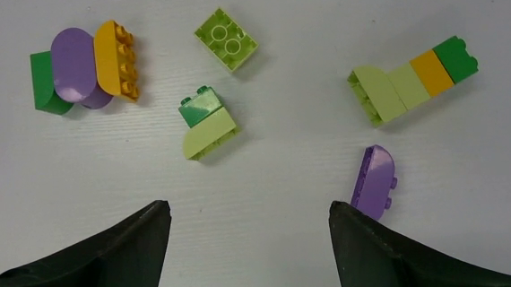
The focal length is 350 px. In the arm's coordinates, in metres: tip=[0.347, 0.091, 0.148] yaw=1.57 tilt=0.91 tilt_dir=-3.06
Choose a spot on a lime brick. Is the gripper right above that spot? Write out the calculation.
Lime brick: pixel (226, 38)
Going straight down, the gripper lands at: (269, 192)
Offset right in the picture ≈ -0.032 m
Offset up in the picture ≈ 0.125 m
Picture right, in the arm's axes = (cos(yaw), sin(yaw)) = (cos(1.57), sin(1.57)) = (0.001, 1.000)
Picture up, in the arm's axes = (-sin(yaw), cos(yaw)) = (-1.000, 0.001)
Move = offset right · picture right + offset up · picture up = -0.032 · (0.001, 1.000) + 0.125 · (-1.000, 0.001) = (-0.125, -0.032) m
New position = tip + move = (0.347, 0.091) + (-0.125, -0.032) = (0.222, 0.059) m
Distance to move = √((-0.125)² + (-0.032)²) = 0.129 m
Lined up (within 0.02 m)? 0.129 ≥ 0.02, so no
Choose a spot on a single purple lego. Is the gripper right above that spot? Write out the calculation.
Single purple lego: pixel (376, 180)
Going straight down, the gripper lands at: (269, 192)
Offset right in the picture ≈ 0.080 m
Offset up in the picture ≈ 0.010 m
Picture right, in the arm's axes = (cos(yaw), sin(yaw)) = (cos(1.57), sin(1.57)) = (0.001, 1.000)
Picture up, in the arm's axes = (-sin(yaw), cos(yaw)) = (-1.000, 0.001)
Move = offset right · picture right + offset up · picture up = 0.080 · (0.001, 1.000) + 0.010 · (-1.000, 0.001) = (-0.010, 0.080) m
New position = tip + move = (0.347, 0.091) + (-0.010, 0.080) = (0.337, 0.171) m
Distance to move = √((-0.010)² + 0.080²) = 0.081 m
Lined up (within 0.02 m)? 0.081 ≥ 0.02, so no
